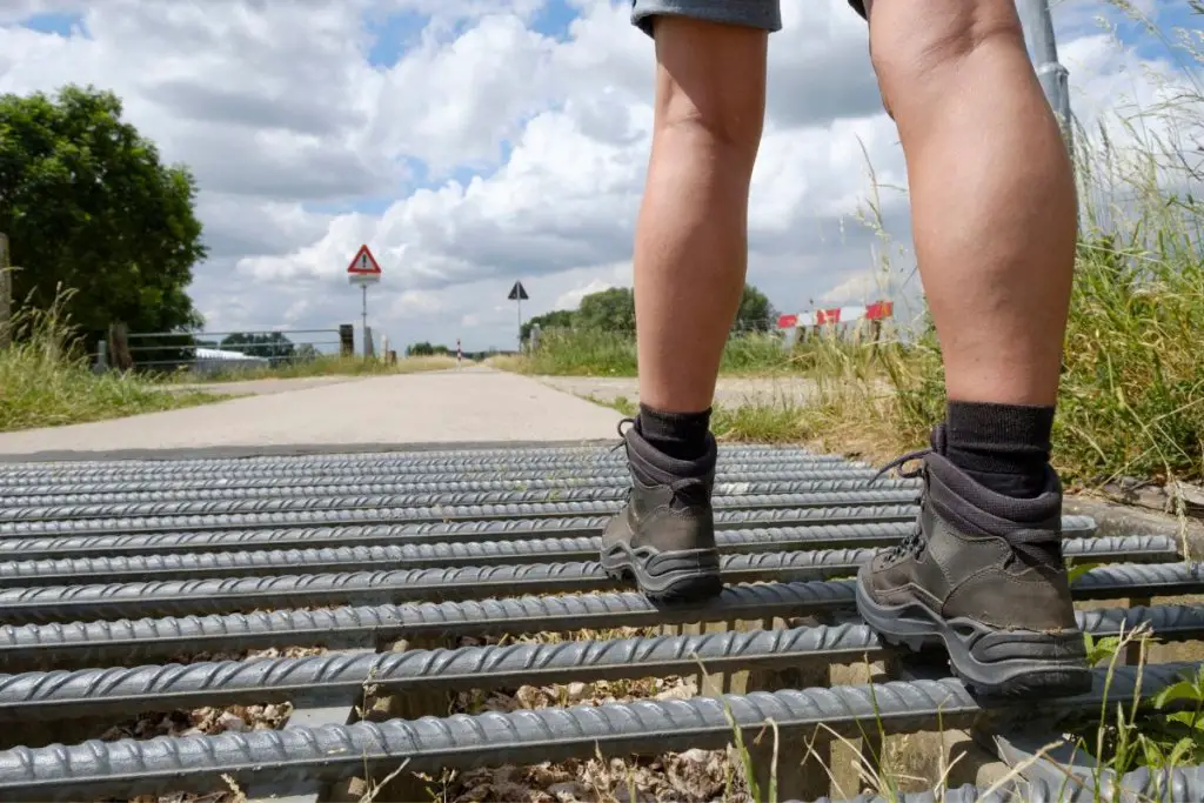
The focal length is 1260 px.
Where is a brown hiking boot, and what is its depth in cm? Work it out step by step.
Position in the image: (981, 586)
Edge pixels: (894, 462), (1059, 694)
Apparent span = √((1059 − 894)² + (694 − 462)²) = 285 px
True span ≈ 20.7 cm
Distance = focal length × true span / apparent span = 1260 × 20.7 / 285 = 91.5 cm
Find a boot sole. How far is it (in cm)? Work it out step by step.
Position in the image: (1008, 643)
Edge pixels: (858, 611), (1090, 682)
Apparent span = √((1090 − 858)² + (682 − 611)²) = 243 px
True span ≈ 17.1 cm
Distance = focal length × true span / apparent span = 1260 × 17.1 / 243 = 88.7 cm
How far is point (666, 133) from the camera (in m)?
1.129
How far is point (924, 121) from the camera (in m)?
0.958
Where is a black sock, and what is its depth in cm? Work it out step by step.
Position in the image: (1001, 445)
Edge pixels: (947, 417), (1044, 466)
Apparent span = √((1044 − 947)² + (466 − 417)²) = 109 px
True span ≈ 7.9 cm
Distance = focal length × true span / apparent span = 1260 × 7.9 / 109 = 91.3 cm
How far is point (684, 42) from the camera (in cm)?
111.1
